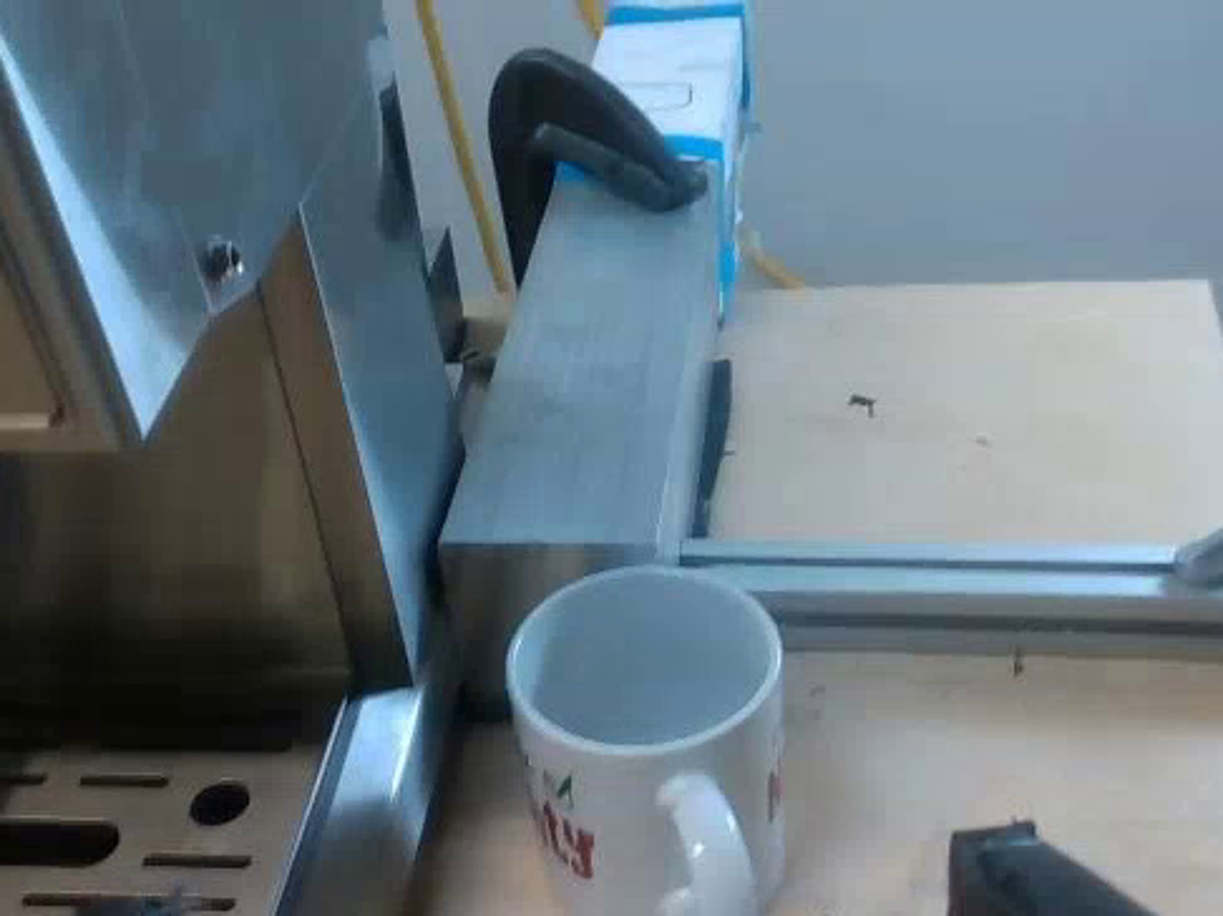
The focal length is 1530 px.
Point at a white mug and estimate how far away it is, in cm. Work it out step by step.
Pixel: (645, 668)
Edge pixels: (529, 791), (778, 791)
Span in pixels = 778 − 529 = 249 px
Real span ≈ 7.5 cm
Depth = focal length × real span / span in pixels = 1530 × 7.5 / 249 = 46.1 cm
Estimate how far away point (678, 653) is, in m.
0.494
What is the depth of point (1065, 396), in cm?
68.8
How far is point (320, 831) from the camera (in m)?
0.470
